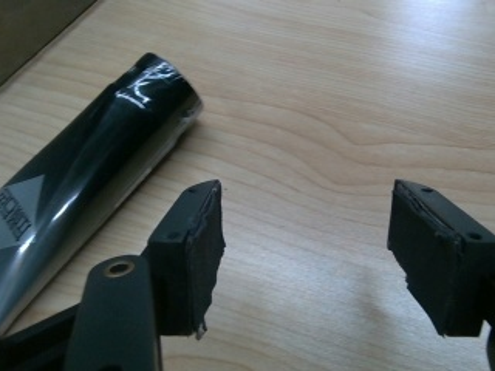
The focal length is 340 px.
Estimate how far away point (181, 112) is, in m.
0.157
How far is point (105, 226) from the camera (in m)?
0.155
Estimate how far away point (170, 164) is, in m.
0.170
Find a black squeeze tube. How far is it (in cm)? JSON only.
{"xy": [17, 240], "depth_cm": 13.2}
